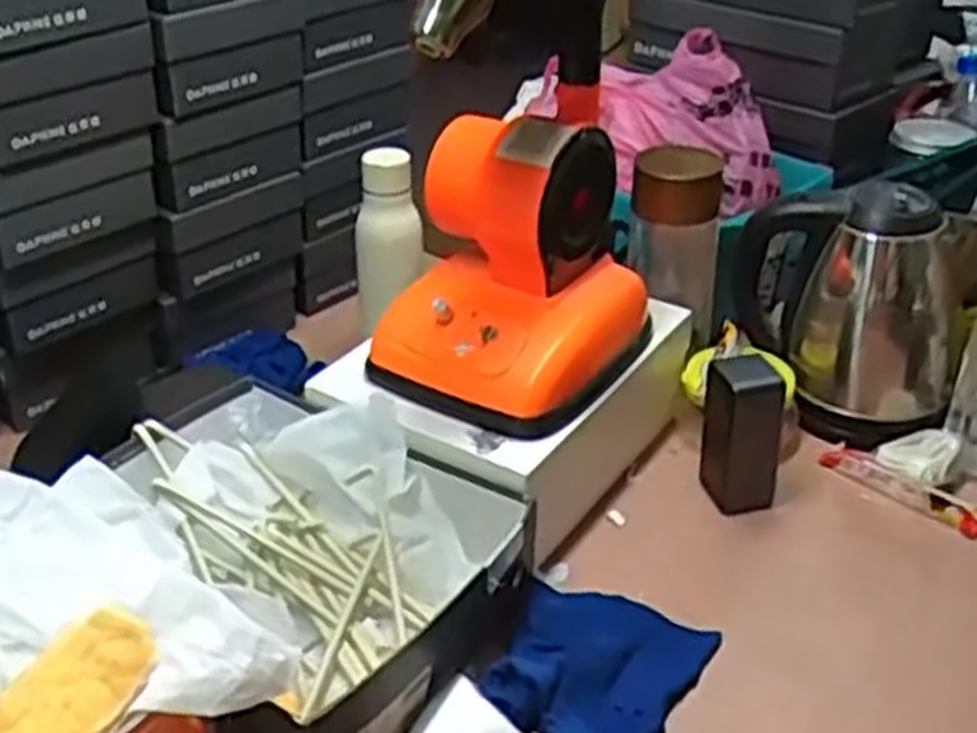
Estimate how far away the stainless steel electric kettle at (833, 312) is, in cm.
102.8
